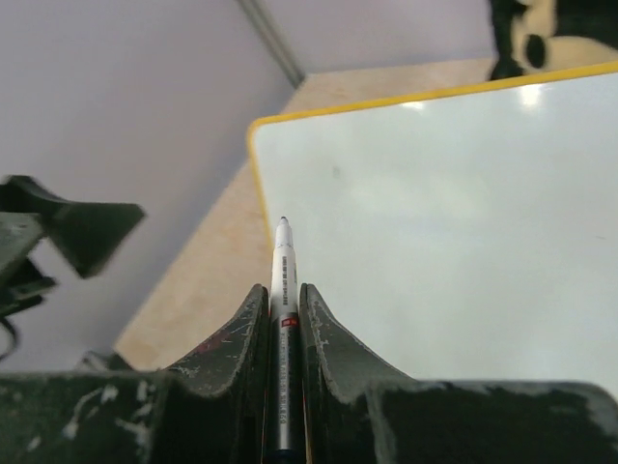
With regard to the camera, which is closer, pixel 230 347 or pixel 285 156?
pixel 230 347

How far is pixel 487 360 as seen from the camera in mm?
347

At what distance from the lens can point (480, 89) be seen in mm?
283

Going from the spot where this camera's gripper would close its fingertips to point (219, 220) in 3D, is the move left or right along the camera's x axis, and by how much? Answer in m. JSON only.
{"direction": "left", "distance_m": 0.164}

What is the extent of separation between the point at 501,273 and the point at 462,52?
20.83 inches

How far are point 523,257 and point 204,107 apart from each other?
2.314 ft

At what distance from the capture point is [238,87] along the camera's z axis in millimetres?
886

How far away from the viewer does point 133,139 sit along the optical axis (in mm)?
751

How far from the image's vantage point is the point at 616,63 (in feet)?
0.778

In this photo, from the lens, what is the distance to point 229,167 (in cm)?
90.9

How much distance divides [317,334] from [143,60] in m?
0.783

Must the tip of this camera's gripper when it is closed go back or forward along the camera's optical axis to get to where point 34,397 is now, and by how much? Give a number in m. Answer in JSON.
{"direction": "back", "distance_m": 0.117}

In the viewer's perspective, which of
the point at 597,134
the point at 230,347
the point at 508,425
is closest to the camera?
the point at 508,425

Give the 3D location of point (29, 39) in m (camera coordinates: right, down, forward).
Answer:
(-0.420, -0.289, 0.612)

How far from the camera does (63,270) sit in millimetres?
708

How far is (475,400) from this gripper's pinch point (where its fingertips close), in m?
0.118

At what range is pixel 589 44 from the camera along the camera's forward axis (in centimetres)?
33.4

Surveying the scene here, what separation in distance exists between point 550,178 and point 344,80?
0.657 meters

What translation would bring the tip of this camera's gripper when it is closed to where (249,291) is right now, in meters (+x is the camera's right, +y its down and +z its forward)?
(-0.084, 0.070, 0.495)

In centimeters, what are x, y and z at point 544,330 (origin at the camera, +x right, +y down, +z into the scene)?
(17.4, 7.3, 31.1)

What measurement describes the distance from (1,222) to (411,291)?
0.302 metres

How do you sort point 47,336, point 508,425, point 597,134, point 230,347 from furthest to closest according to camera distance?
point 47,336 > point 597,134 > point 230,347 > point 508,425

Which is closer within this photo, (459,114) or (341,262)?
(459,114)

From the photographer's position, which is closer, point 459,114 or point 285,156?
point 459,114

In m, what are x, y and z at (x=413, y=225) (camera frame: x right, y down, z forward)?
(0.086, -0.005, 0.347)

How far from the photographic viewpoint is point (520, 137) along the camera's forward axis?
0.911 feet

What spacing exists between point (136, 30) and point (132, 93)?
0.350ft
